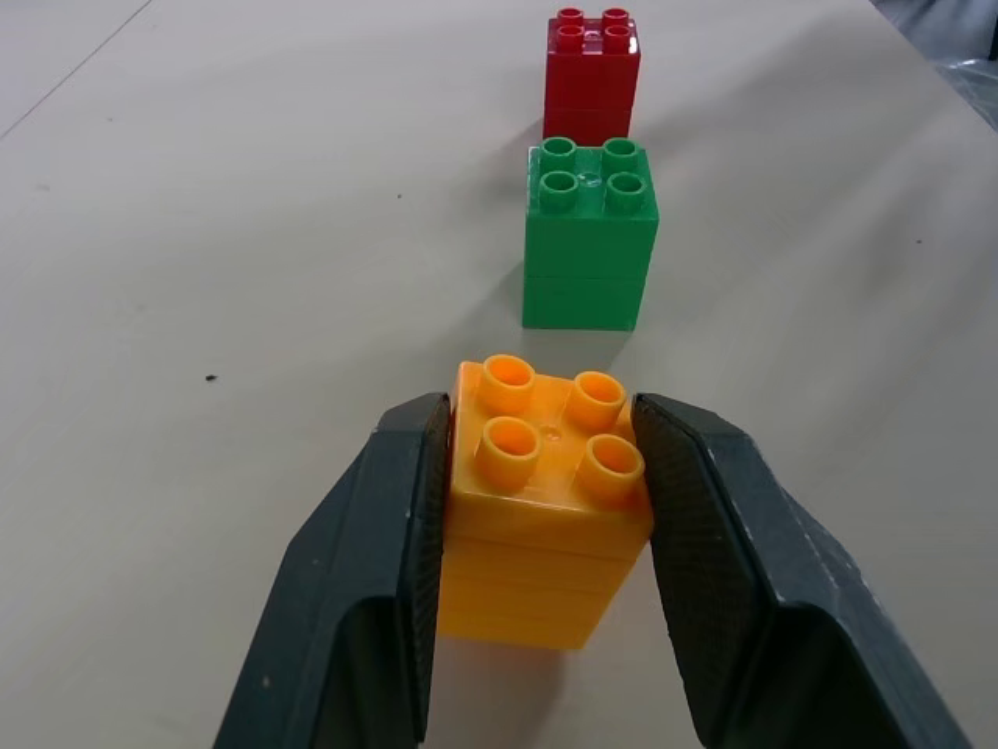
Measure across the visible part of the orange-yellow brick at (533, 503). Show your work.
Actual span ~ 3.0 cm
Edges: (448, 497), (650, 513)
Apparent span = sqrt((650 - 448)**2 + (513 - 497)**2) = 203 px
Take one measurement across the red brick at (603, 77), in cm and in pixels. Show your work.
Actual span ~ 3.1 cm
Edges: (545, 74), (637, 79)
Apparent span = sqrt((637 - 545)**2 + (79 - 74)**2) = 92 px
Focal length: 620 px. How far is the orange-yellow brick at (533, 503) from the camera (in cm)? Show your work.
Distance = focal length * actual span / apparent span = 620 * 3.0 / 203 = 9.2 cm
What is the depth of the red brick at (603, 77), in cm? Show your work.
Distance = focal length * actual span / apparent span = 620 * 3.1 / 92 = 20.9 cm
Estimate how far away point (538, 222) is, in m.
0.146
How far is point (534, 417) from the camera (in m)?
0.101
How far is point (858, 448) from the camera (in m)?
0.137
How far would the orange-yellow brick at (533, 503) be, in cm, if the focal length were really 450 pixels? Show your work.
Distance = focal length * actual span / apparent span = 450 * 3.0 / 203 = 6.7 cm
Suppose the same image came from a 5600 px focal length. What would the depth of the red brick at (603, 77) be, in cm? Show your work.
Distance = focal length * actual span / apparent span = 5600 * 3.1 / 92 = 188.7 cm
